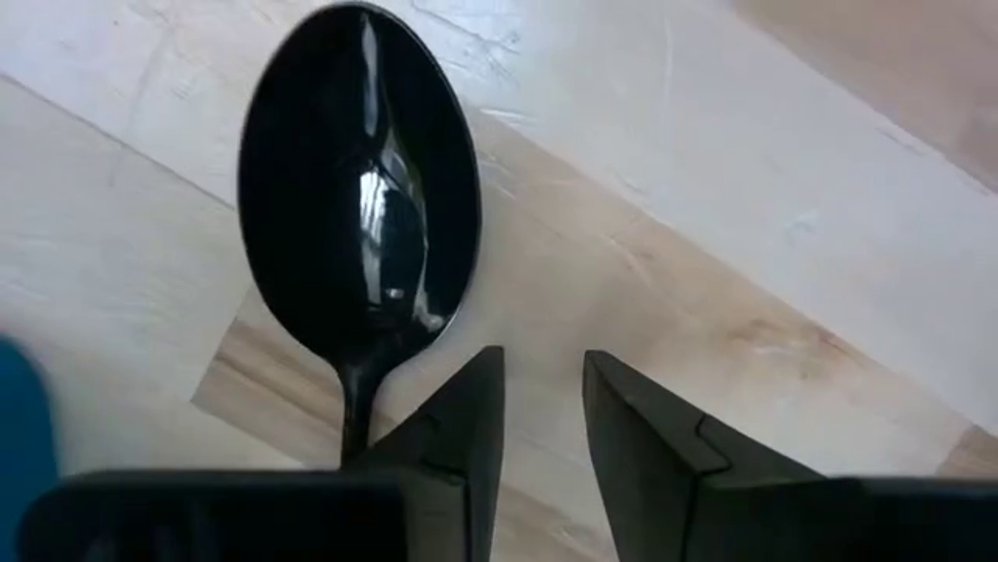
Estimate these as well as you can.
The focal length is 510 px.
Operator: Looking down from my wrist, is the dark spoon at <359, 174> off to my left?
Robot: yes
